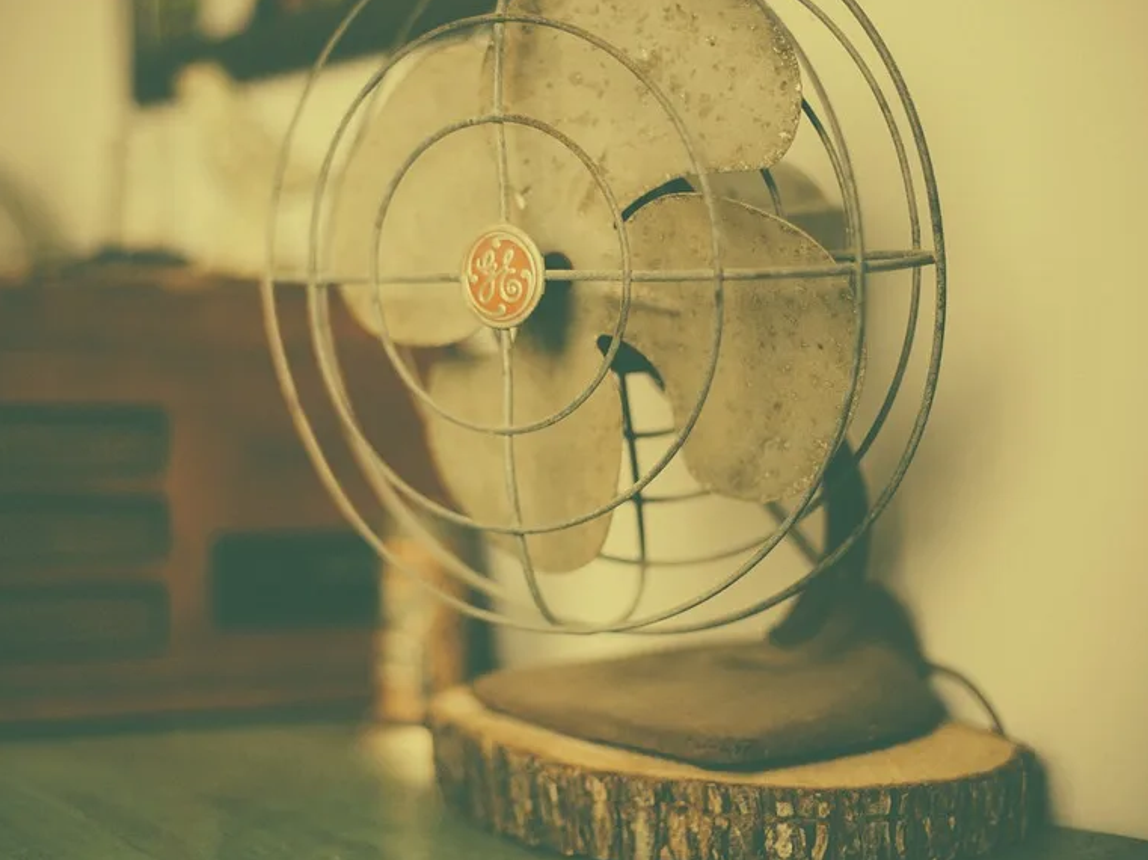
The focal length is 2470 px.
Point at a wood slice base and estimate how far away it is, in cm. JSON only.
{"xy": [733, 806], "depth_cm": 100.0}
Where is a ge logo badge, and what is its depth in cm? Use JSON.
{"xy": [504, 276], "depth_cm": 101.1}
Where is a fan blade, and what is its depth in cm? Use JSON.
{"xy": [418, 202], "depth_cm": 109.7}
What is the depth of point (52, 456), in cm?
131.4
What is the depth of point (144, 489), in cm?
132.9
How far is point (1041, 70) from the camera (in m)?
1.085
